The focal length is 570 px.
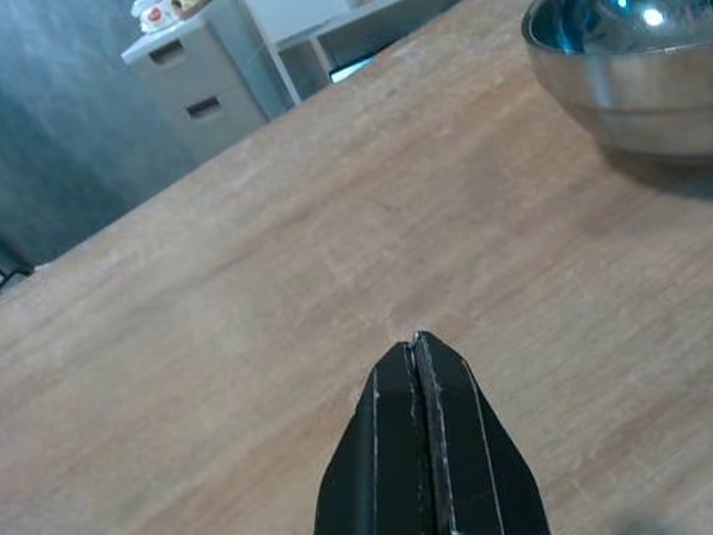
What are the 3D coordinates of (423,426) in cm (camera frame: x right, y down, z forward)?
(0.9, 2.2, 8.0)

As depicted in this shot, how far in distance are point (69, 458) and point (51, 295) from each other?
0.732ft

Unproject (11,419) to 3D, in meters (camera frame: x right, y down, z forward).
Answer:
(-0.197, 0.087, 0.321)

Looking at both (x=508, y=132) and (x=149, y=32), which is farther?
(x=149, y=32)

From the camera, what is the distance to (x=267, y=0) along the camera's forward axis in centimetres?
105.7

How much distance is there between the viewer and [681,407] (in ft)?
0.497

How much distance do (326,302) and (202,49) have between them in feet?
3.108

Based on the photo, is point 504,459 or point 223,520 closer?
point 504,459

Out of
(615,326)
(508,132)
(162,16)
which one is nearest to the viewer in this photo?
(615,326)

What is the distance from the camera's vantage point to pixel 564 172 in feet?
0.869

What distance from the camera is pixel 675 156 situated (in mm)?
216

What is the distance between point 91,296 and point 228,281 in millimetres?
139

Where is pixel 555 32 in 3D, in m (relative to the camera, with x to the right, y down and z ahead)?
(0.092, -0.109, 0.263)

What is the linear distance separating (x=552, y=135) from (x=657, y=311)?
0.143 m

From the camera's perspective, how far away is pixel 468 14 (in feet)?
1.728

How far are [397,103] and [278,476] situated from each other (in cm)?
31.6

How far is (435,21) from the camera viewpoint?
21.73 inches

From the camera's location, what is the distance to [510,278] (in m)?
0.223

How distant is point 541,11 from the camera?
259mm

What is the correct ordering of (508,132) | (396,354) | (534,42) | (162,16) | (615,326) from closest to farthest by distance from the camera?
(396,354), (615,326), (534,42), (508,132), (162,16)

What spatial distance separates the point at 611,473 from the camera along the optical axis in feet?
0.480

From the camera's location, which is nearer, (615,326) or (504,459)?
(504,459)

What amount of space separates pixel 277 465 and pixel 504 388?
0.086 m
